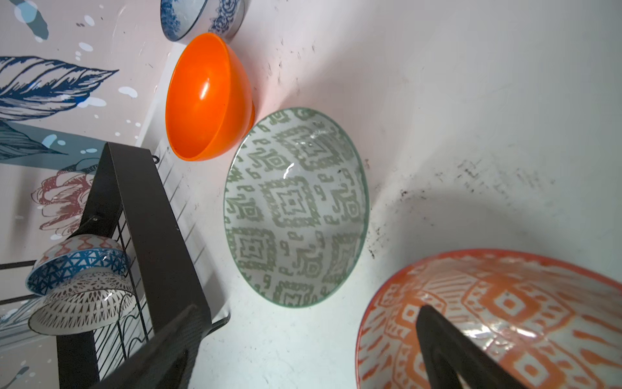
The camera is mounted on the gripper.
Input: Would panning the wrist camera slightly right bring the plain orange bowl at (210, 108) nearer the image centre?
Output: no
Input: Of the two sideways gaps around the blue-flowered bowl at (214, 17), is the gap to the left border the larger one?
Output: no
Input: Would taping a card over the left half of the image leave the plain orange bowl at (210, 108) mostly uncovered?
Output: no
